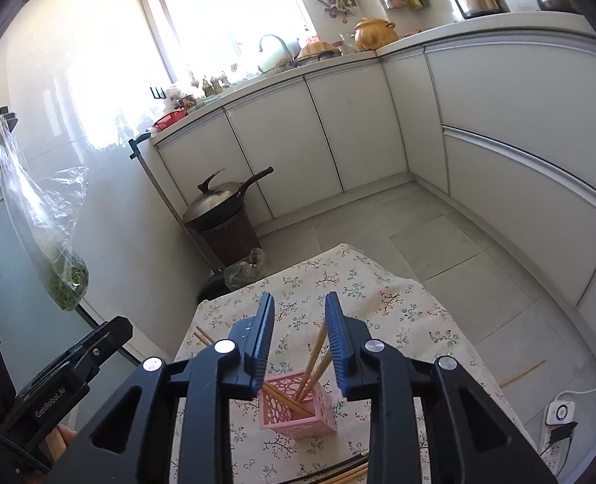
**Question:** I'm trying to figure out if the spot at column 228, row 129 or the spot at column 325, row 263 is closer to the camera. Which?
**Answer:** spot at column 325, row 263

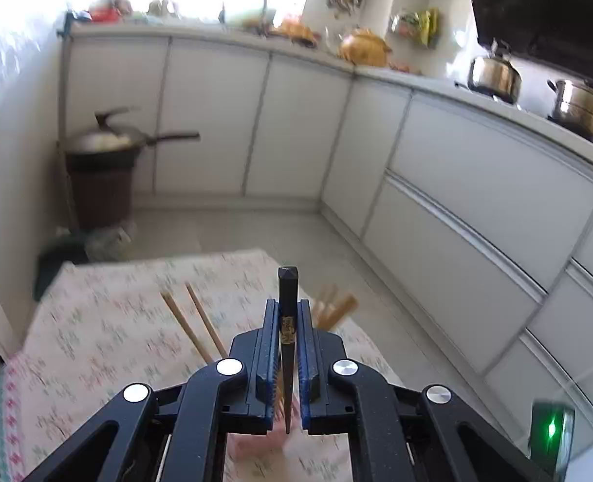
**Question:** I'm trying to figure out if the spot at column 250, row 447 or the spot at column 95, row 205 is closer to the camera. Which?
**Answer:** spot at column 250, row 447

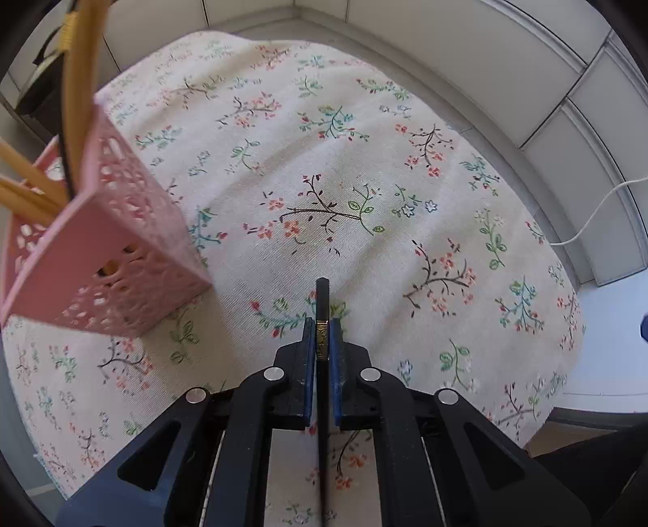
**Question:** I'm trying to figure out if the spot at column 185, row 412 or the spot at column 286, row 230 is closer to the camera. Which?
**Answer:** spot at column 185, row 412

